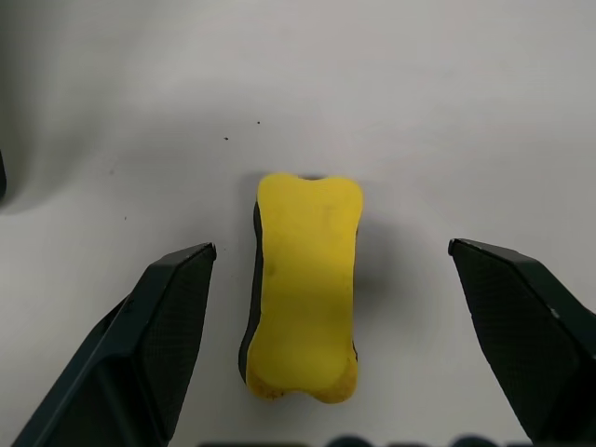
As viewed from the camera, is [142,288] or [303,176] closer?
[142,288]

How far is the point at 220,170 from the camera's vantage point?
149 mm

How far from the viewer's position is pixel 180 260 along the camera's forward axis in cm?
8.2

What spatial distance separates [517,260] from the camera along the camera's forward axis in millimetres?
78

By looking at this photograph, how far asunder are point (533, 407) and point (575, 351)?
19mm

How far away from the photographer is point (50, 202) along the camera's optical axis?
13.8 cm

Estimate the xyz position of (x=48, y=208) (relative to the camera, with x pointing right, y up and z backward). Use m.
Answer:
(-0.092, 0.006, -0.137)

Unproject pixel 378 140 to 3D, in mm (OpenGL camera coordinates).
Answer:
(36, 35, -155)

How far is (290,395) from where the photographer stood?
0.405 feet

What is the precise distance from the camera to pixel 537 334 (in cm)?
6.9

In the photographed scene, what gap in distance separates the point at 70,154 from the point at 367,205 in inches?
4.61

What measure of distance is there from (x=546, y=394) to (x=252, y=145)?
0.123 metres

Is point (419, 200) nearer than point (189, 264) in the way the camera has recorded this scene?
No

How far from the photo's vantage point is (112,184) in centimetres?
14.1

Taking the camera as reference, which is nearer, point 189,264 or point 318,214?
point 189,264

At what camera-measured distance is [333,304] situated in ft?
0.380

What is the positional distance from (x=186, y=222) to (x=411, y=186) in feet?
0.294

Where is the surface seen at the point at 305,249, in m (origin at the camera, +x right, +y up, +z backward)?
(0.004, -0.009, -0.120)

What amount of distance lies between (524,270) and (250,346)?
0.249 feet

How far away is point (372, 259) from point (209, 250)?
6.5 cm

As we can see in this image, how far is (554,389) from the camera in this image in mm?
65
